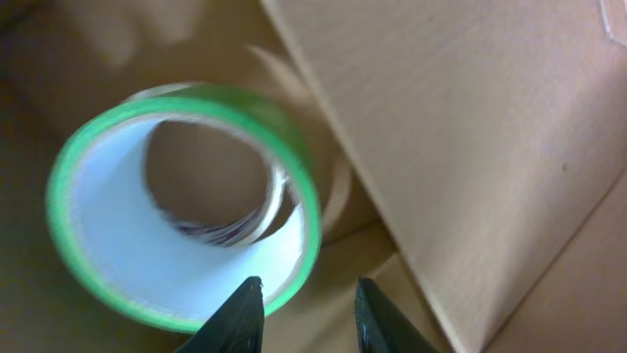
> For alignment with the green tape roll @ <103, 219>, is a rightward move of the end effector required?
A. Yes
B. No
B
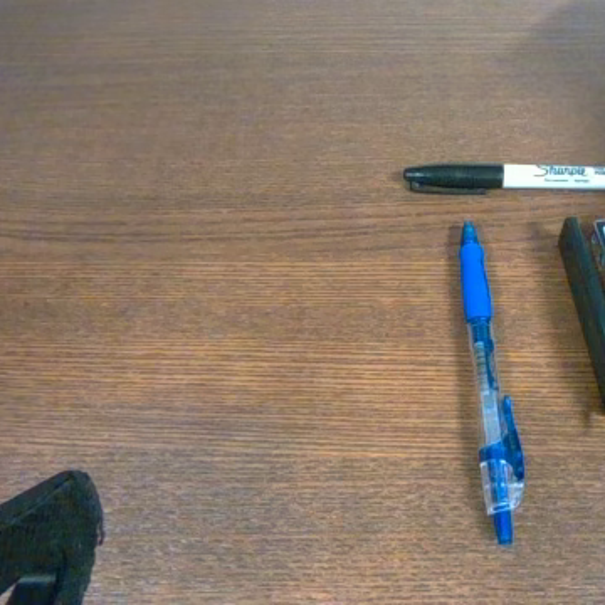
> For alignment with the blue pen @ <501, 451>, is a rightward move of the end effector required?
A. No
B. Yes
B
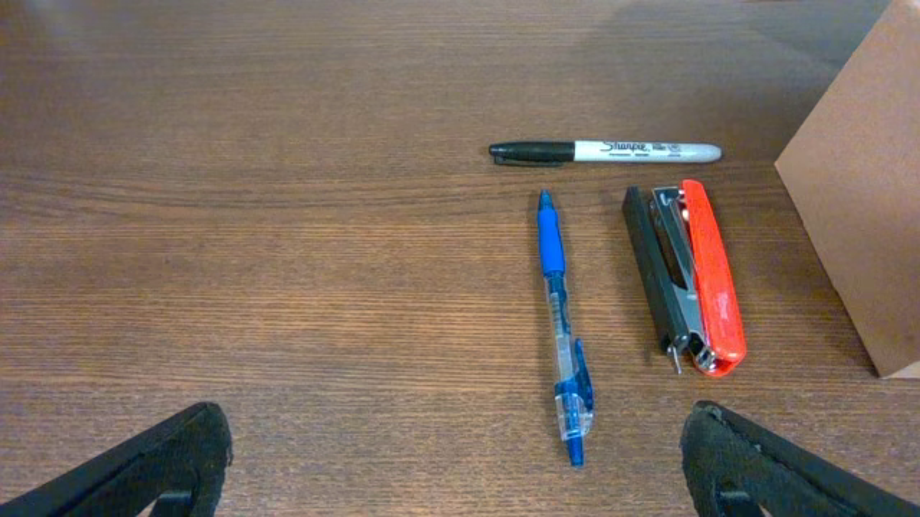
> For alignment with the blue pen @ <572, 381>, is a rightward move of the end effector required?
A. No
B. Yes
B
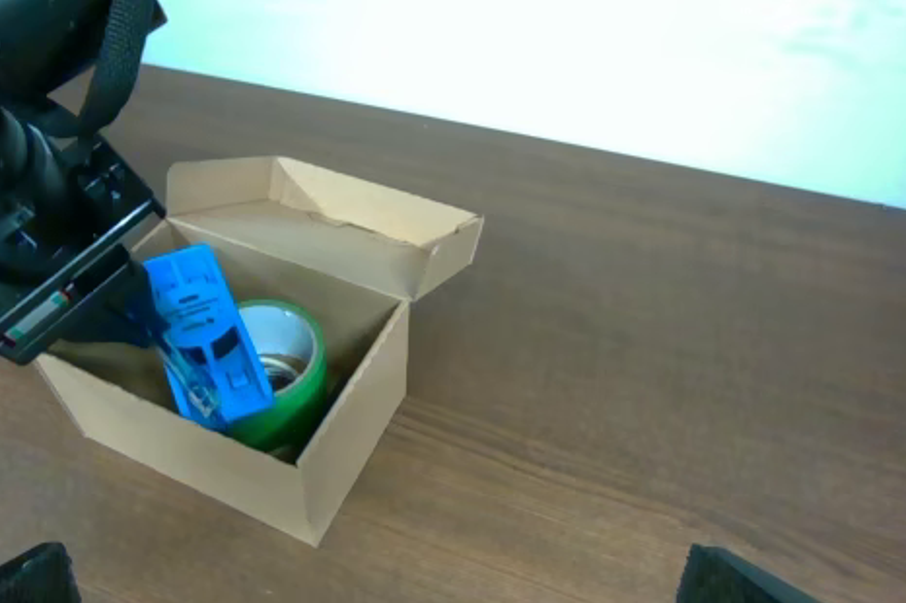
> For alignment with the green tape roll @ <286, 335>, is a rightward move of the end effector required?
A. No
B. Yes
A
